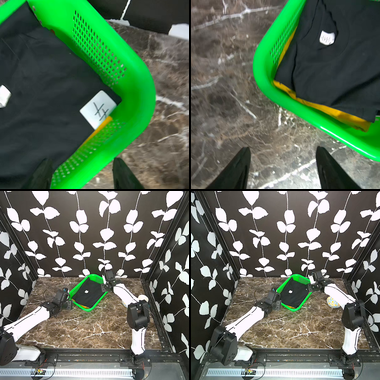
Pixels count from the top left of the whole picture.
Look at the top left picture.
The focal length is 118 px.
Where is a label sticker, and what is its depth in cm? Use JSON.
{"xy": [97, 109], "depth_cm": 17.5}
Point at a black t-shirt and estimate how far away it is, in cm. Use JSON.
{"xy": [23, 123], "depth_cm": 18.6}
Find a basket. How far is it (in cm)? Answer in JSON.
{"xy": [141, 78], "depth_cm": 15.6}
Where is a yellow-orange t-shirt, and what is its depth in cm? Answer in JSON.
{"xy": [97, 129], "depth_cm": 17.8}
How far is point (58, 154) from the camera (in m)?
0.17
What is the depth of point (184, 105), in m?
0.24
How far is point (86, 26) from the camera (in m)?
0.19
